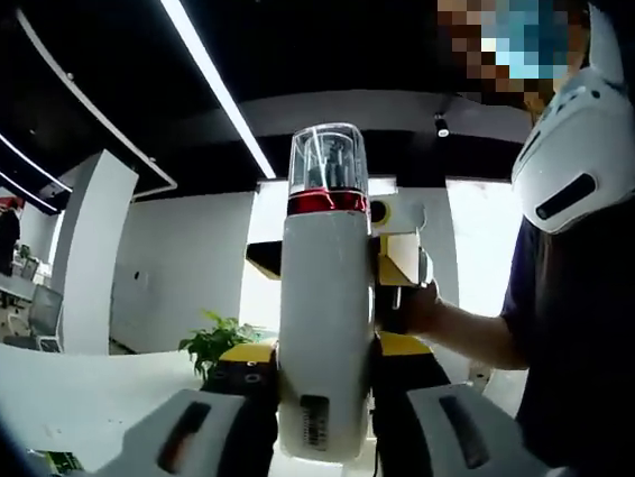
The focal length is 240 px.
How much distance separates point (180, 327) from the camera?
244.2 centimetres

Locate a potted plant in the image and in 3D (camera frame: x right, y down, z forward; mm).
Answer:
[213, 342], at (-460, 470, 912)

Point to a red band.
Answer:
(325, 202)

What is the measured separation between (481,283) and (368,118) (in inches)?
86.31

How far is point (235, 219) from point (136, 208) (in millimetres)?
2062

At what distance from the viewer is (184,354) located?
127.2 cm

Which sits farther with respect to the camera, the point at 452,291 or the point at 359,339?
the point at 452,291

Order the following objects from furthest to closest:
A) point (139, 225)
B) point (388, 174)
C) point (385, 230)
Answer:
1. point (139, 225)
2. point (388, 174)
3. point (385, 230)

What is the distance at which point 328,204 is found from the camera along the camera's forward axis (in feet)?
0.304

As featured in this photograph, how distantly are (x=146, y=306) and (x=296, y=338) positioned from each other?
3524 millimetres

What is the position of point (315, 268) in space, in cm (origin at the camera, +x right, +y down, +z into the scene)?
(-0.1, 1.1, 8.8)

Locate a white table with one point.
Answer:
[77,390]

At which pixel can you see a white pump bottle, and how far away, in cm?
[324,328], 8.3 cm

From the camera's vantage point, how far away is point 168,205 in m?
3.050

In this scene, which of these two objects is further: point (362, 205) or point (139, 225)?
point (139, 225)

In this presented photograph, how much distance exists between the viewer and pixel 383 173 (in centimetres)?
277.3

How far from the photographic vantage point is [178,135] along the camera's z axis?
2.220m

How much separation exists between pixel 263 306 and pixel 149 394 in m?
1.945

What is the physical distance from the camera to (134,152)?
2101 mm

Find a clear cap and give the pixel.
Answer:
[328, 157]

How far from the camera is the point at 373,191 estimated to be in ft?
8.858

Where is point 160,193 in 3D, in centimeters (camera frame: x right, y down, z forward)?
(-250.3, -68.5, 313.6)
